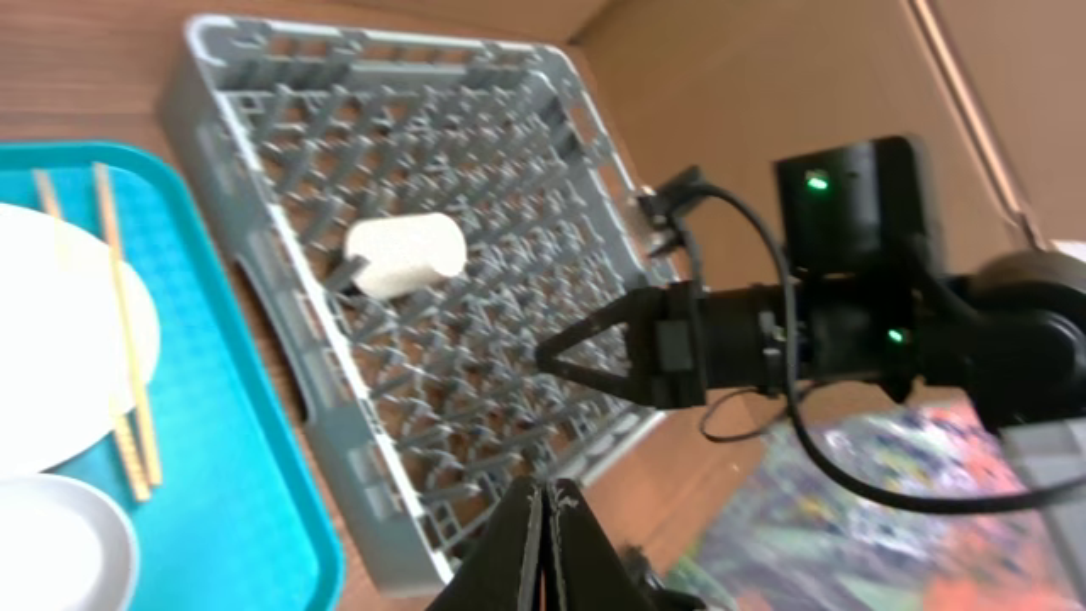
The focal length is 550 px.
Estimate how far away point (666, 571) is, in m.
0.695
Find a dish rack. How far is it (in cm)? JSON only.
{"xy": [341, 126], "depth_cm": 58.1}
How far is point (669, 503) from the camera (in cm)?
74.0
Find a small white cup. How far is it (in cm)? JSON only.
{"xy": [409, 246], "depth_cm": 46.9}
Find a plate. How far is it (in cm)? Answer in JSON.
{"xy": [61, 340], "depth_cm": 37.3}
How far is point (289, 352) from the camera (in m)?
0.444
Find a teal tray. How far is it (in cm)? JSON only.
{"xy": [240, 545], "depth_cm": 40.6}
